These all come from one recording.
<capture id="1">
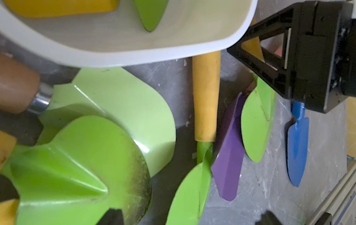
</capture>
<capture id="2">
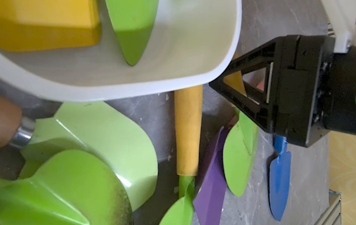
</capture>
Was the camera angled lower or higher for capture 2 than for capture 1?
Higher
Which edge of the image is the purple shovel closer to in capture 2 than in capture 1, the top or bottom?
Bottom
